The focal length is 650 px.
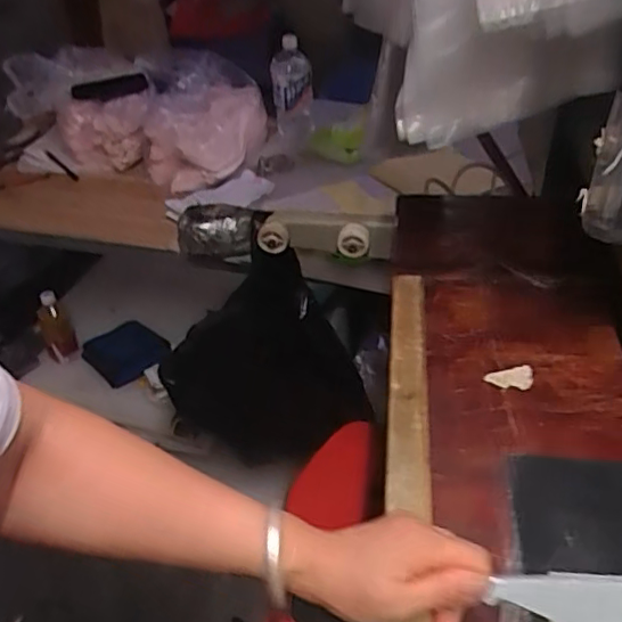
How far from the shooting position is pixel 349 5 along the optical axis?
24.52 inches

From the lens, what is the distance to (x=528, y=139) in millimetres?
1030

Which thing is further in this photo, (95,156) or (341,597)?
(95,156)

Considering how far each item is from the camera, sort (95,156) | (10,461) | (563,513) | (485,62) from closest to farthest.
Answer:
(10,461), (563,513), (485,62), (95,156)

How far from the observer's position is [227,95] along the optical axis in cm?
130.8

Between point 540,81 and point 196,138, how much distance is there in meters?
0.757

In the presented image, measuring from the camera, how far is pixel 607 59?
1.926ft

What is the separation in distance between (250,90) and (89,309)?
0.668 meters

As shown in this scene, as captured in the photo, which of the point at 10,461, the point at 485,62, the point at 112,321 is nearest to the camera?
the point at 10,461

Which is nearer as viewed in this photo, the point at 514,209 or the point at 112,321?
the point at 514,209

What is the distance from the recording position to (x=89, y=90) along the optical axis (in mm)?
1238

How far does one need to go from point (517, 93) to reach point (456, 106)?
0.219ft

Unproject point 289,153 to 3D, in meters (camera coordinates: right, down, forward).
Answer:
(-0.045, -0.336, 1.377)

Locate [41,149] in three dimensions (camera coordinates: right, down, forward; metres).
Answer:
(-0.563, -0.337, 1.351)

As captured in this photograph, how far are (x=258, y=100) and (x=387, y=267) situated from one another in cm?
56.6

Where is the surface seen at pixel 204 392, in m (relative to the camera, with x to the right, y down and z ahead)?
(-0.186, 0.142, 1.130)

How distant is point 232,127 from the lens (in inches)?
46.92

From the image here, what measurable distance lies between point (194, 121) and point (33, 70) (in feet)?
1.304

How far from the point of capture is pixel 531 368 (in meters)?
0.611

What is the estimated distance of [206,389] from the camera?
1.127 meters

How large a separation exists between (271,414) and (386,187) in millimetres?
476

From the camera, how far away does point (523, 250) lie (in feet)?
2.428

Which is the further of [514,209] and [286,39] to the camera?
[286,39]
